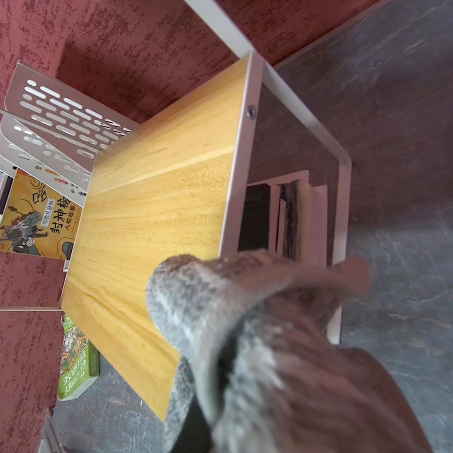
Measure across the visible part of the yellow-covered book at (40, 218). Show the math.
Real size ≈ 13.4 cm
Edge pixels: (30, 254), (50, 188)
Size in pixels = sqrt((50 - 30)^2 + (254 - 188)^2) = 69 px
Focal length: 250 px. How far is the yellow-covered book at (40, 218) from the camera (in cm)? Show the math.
Distance = focal length * real size / size in pixels = 250 * 13.4 / 69 = 48.6 cm
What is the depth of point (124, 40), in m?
0.403
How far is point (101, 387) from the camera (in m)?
0.546
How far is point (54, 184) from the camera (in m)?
0.519
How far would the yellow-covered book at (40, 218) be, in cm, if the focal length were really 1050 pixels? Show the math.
Distance = focal length * real size / size in pixels = 1050 * 13.4 / 69 = 203.9 cm
